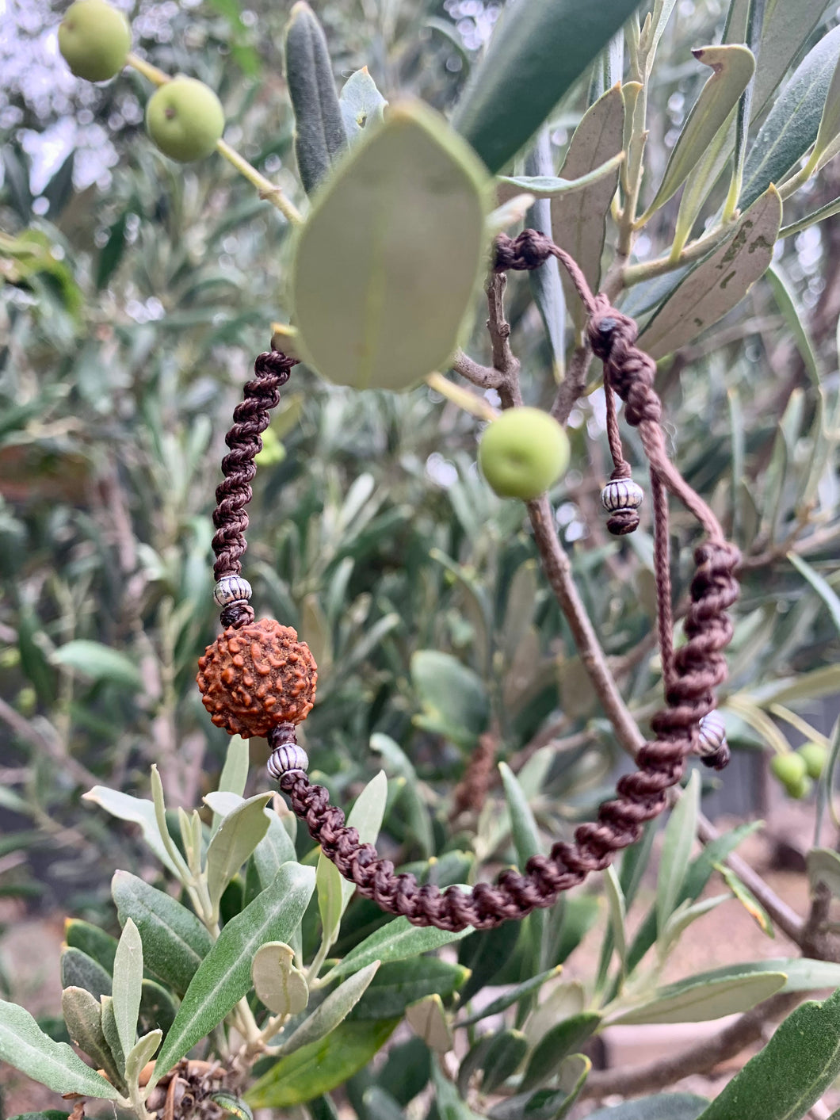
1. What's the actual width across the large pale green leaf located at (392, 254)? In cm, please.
1.6 centimetres.
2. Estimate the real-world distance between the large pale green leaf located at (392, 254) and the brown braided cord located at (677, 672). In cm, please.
6.0 centimetres.
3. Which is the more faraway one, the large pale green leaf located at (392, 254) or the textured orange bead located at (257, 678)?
The textured orange bead.
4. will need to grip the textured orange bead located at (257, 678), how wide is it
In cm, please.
1.5 centimetres.
